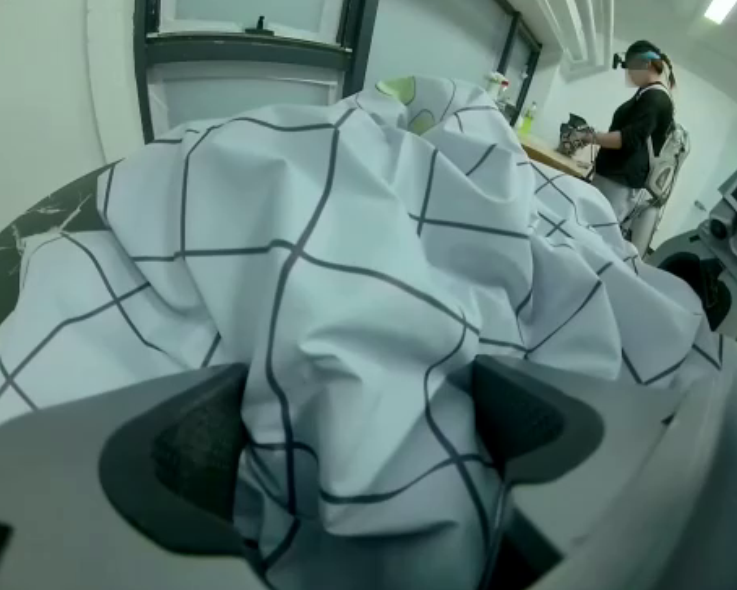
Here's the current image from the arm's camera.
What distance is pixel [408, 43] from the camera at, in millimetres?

898mm

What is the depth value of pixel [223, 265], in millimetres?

88mm

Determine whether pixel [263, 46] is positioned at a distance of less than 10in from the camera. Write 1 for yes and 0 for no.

0

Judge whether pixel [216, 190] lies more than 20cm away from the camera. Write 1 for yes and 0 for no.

0

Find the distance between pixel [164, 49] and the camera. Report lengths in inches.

15.1in

